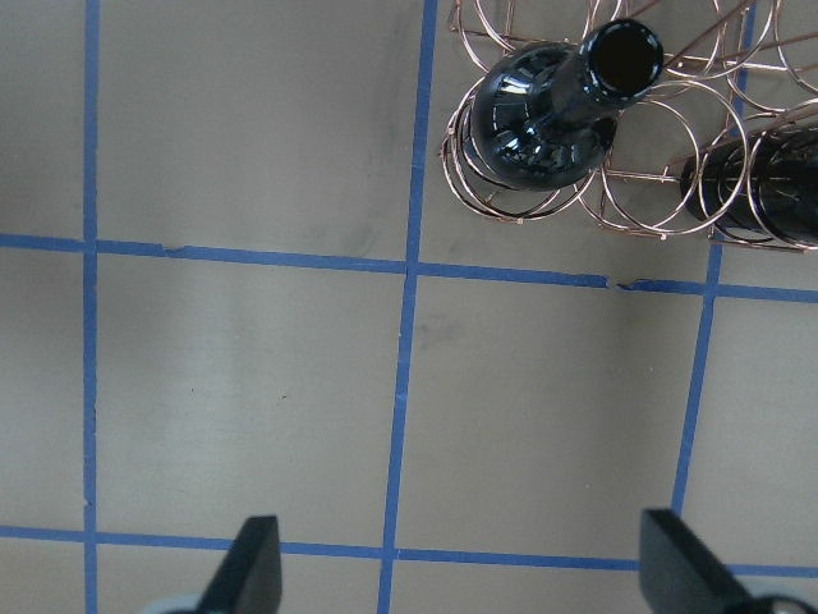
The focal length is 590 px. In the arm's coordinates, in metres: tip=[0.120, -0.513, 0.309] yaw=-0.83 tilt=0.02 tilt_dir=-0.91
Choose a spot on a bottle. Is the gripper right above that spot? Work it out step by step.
Bottle: pixel (546, 108)
Spot straight below the gripper: (419, 344)
Gap right in the image ≈ 0.049 m
Gap up in the image ≈ 0.132 m
Image right, in the arm's axes = (cos(yaw), sin(yaw)) = (cos(-0.83), sin(-0.83)) = (0.675, -0.738)
Image up, in the arm's axes = (-sin(yaw), cos(yaw)) = (0.738, 0.675)
Move = gap right × image right + gap up × image up = 0.049 × (0.675, -0.738) + 0.132 × (0.738, 0.675) = (0.130, 0.053) m
Target = tip + move = (0.120, -0.513) + (0.130, 0.053) = (0.250, -0.460) m
Length of the move = √(0.130² + 0.053²) = 0.140 m
Lined up (within 0.02 m)? 0.140 ≥ 0.02, so no
